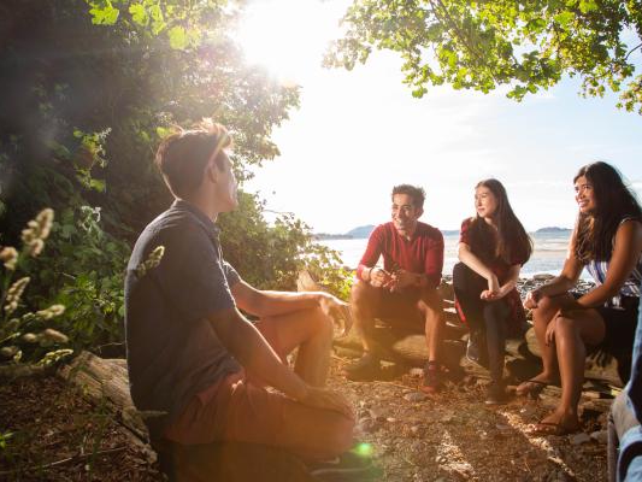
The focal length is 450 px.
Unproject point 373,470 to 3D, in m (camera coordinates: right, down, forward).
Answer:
(0.34, 1.49, 2.96)

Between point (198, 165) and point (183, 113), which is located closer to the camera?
point (198, 165)

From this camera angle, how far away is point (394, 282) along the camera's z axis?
503 centimetres

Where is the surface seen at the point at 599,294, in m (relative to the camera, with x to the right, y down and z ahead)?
(2.17, 0.42, 3.56)

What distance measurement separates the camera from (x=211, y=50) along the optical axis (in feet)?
22.1

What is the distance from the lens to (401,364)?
17.4 ft

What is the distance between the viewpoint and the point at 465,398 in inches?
173

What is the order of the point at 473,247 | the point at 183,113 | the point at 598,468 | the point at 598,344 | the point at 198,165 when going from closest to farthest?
1. the point at 198,165
2. the point at 598,468
3. the point at 598,344
4. the point at 473,247
5. the point at 183,113

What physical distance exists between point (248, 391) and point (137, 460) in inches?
37.6

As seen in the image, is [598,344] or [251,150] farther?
[251,150]

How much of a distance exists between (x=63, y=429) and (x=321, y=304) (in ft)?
5.18

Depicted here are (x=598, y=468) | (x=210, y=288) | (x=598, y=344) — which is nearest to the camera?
(x=210, y=288)

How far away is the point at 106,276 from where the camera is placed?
423cm

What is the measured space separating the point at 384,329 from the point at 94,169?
388cm

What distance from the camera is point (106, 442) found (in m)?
2.48

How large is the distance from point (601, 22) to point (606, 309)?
20.5ft

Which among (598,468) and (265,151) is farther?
(265,151)

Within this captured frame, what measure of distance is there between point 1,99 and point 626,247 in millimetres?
5572

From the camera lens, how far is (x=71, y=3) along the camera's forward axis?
5059 mm

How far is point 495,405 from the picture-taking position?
13.6 ft

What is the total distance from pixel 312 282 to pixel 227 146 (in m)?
4.48

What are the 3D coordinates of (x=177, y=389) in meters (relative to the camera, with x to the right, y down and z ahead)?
(-0.60, 0.62, 1.89)

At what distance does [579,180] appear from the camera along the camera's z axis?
386 centimetres
